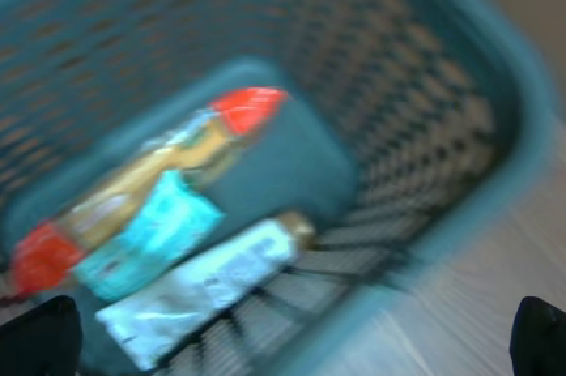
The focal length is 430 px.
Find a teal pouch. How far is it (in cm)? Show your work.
Position in the image: (175, 219)
Endpoints: (95, 293), (195, 193)
Apparent size = √((195 − 95)² + (293 − 193)²) = 141 px
Physical size ≈ 13.1 cm
Distance from the camera = focal length × physical size / apparent size = 430 × 13.1 / 141 = 40.0 cm
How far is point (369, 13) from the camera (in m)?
0.337
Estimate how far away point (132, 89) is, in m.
0.404
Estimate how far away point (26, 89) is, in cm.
31.5
